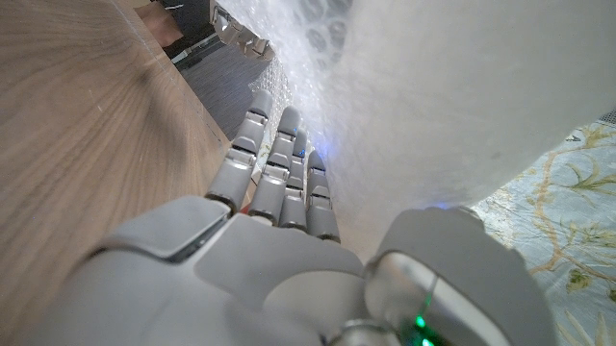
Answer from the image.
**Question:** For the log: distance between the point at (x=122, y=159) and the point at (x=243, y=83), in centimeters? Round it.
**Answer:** Best guess: 173cm.

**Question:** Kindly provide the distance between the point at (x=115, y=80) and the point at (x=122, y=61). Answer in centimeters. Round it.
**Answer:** Just about 9cm.

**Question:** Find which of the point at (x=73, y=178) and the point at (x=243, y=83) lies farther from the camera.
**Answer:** The farther one is the point at (x=243, y=83).

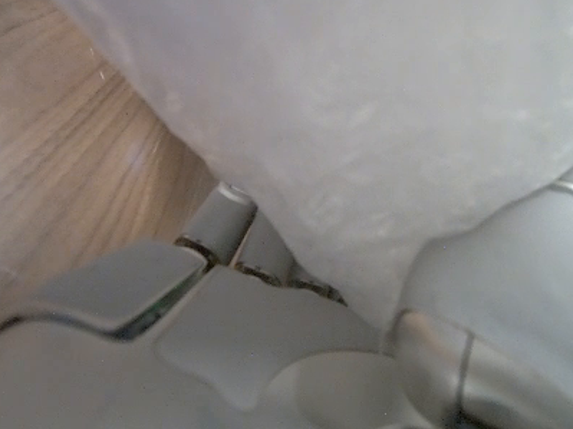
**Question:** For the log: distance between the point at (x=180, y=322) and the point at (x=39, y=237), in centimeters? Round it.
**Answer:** Best guess: 12cm.

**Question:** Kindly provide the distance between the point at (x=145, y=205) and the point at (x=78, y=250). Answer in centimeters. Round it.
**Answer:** Just about 5cm.

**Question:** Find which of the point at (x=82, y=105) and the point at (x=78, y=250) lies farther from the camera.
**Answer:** The farther one is the point at (x=82, y=105).

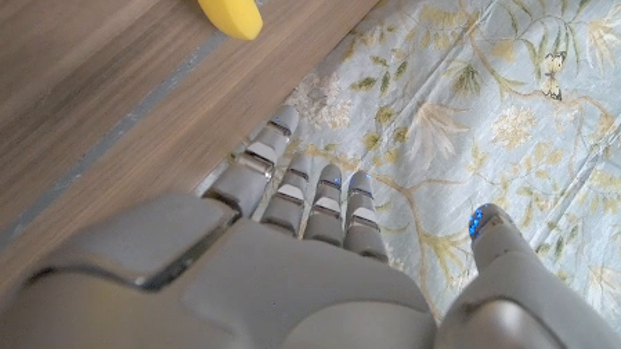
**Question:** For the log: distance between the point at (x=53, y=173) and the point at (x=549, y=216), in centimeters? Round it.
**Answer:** Best guess: 69cm.

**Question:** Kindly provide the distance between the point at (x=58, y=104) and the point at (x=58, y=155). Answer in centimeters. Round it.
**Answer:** Just about 5cm.

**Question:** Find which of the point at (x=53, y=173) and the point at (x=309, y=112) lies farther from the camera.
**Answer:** The farther one is the point at (x=309, y=112).

